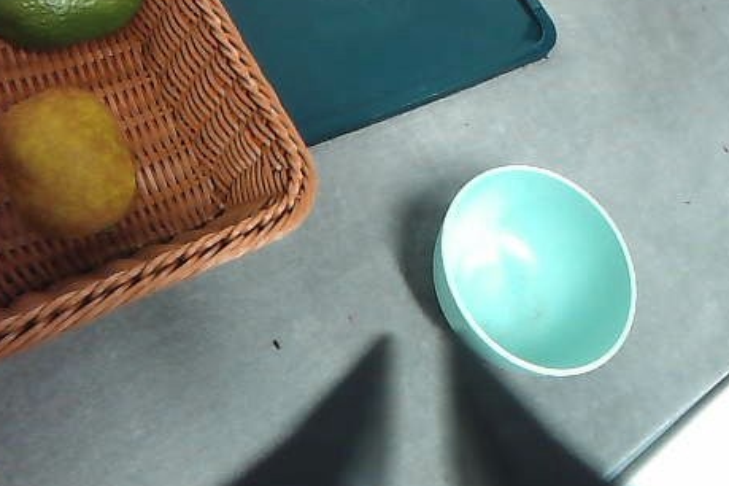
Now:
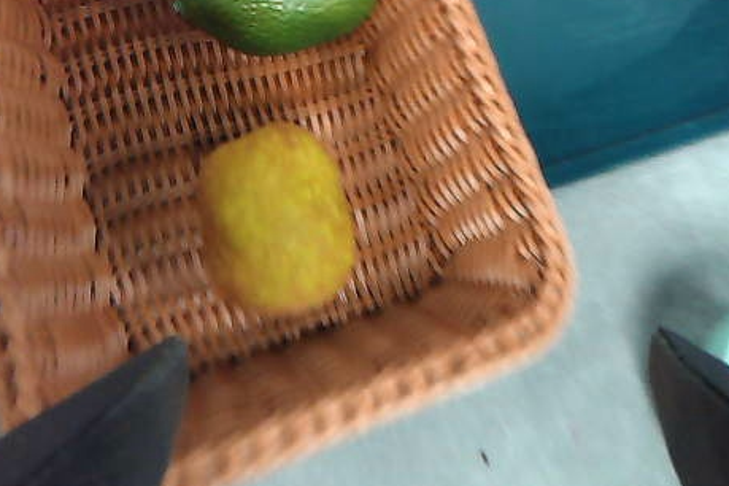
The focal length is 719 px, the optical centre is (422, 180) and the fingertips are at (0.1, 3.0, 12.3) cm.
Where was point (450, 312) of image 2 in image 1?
[225, 221]
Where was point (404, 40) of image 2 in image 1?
[169, 30]
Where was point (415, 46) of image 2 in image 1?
[177, 32]
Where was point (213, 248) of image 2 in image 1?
[13, 183]
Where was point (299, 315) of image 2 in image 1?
[99, 243]
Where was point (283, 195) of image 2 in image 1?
[67, 133]
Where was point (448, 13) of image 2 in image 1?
[198, 0]
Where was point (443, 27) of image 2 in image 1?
[196, 12]
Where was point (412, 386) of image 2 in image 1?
[186, 257]
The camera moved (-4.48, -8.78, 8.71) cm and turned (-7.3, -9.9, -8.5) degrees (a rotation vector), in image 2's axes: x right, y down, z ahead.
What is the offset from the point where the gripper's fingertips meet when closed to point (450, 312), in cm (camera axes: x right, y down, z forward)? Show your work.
Match in image 1: (225, 221)
Lens distortion: small
Corrected for the turn = (225, 221) rotated by (7.3, 9.9, 8.5) degrees = (356, 110)
Shift in y = 110 - 312 = -202 px
Pixels from centre = 110 - 180 = -70 px
Depth = (focal length * move down - pixels from centre * move ahead) / shift = (719 * (-8.78) - (-70) * 8.71) / (-202) = (-6312.82 - (-609.7)) / (-202) = -5703.12 / (-202) = 28.2 cm
Right of the camera = (x - centre x) * depth / focal length = (450 - 422) * 28.2 / 719 = 1.1 cm
Down from the camera = (y - centre y) * depth / focal length = (312 - 180) * 28.2 / 719 = 5.2 cm
From the fingertips = (right, down, depth) - fingertips = (1.1, 5.2, 28.2) - (0.1, 3.0, 12.3) = (1.0, 2.2, 15.9) cm
If I closed now, would that point be between the fingertips? no
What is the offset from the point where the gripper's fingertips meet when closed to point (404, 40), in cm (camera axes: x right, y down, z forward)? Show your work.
Match in image 1: (169, 30)
Lens distortion: small
Corrected for the turn = (169, 30) rotated by (7.3, 9.9, 8.5) degrees = (326, -87)
Shift in y = -87 - 40 = -127 px
Pixels from centre = -87 - 180 = -267 px
Depth = (focal length * move down - pixels from centre * move ahead) / shift = (719 * (-8.78) - (-267) * 8.71) / (-127) = (-6312.82 - (-2325.57)) / (-127) = -3987.25 / (-127) = 31.4 cm
Right of the camera = (x - centre x) * depth / focal length = (404 - 422) * 31.4 / 719 = -0.8 cm
Down from the camera = (y - centre y) * depth / focal length = (40 - 180) * 31.4 / 719 = -6.1 cm
From the fingertips = (right, down, depth) - fingertips = (-0.8, -6.1, 31.4) - (0.1, 3.0, 12.3) = (-0.9, -9.1, 19.1) cm
If I closed now, would that point be between the fingertips? no
